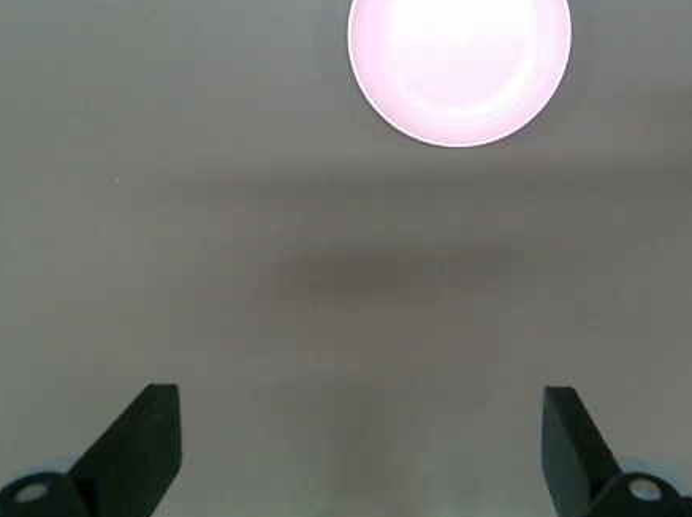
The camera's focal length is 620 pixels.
Should the jaws be shifted right to match up with the pink plate at (460,32)? Yes or no?
yes

How far vertically does the pink plate at (460,32) sit from the gripper's forward line, in the gripper's own frame? In centimetres, please.
15.1 cm up

How far away does the pink plate at (460,32) sit from the point where this was shot? In centimetres, please.
56.0 cm

